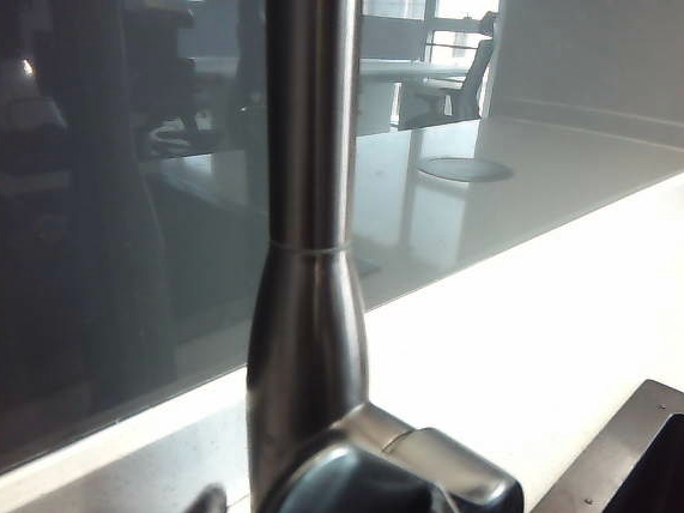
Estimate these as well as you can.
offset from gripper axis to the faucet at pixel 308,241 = left 1.2 centimeters, up 1.5 centimeters
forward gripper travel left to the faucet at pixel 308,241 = 7.9 centimeters
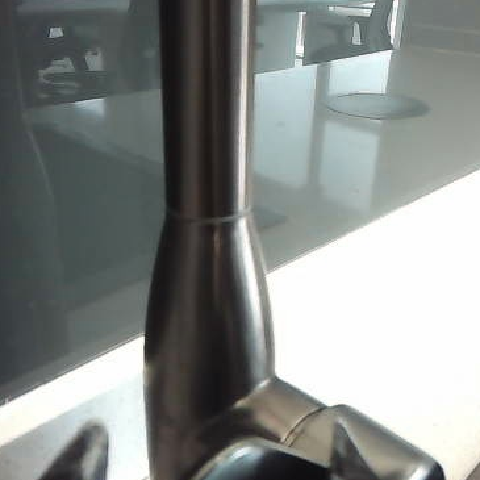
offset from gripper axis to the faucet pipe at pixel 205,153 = left 1.0 centimeters, up 1.6 centimeters
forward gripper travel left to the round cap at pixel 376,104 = 27.5 centimeters
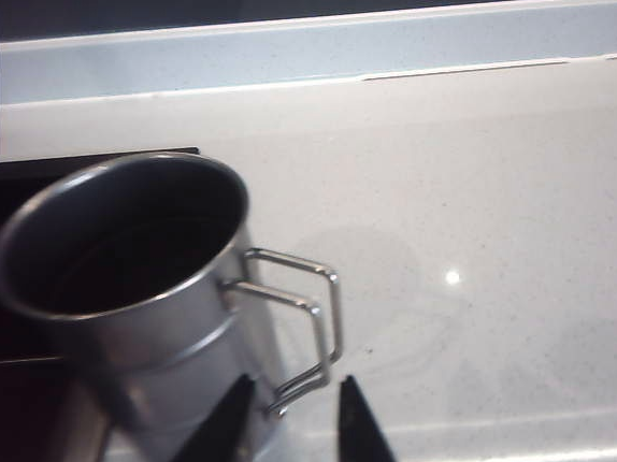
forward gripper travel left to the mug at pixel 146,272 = 8.9 centimeters
